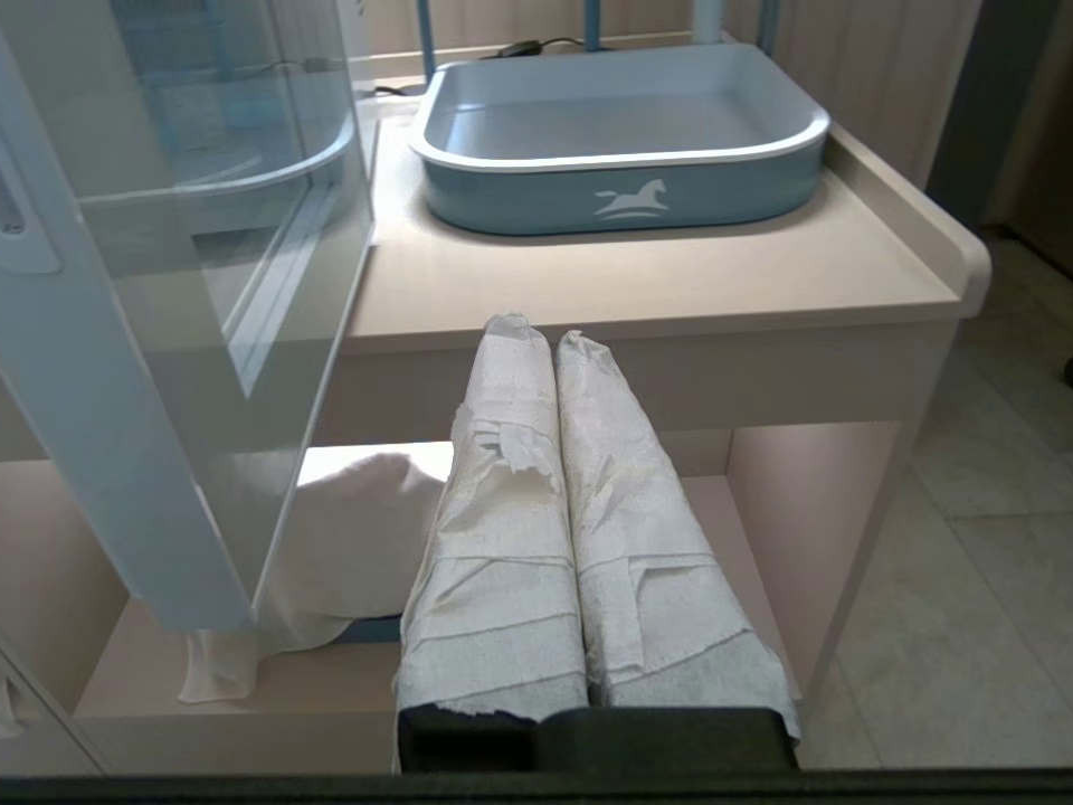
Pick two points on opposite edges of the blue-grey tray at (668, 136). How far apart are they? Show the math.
True size ≈ 31.9 cm
Edge pixels: (419, 154), (828, 126)
Size in the image = √((828 - 419)² + (154 - 126)²) = 410 px
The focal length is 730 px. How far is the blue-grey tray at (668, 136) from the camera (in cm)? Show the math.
Distance = focal length × true size / size in the image = 730 × 31.9 / 410 = 56.8 cm
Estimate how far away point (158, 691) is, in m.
0.843
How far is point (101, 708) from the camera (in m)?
0.832
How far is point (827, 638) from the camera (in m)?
0.705
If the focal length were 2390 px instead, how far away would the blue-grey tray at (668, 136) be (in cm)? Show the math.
Distance = focal length × true size / size in the image = 2390 × 31.9 / 410 = 186.0 cm
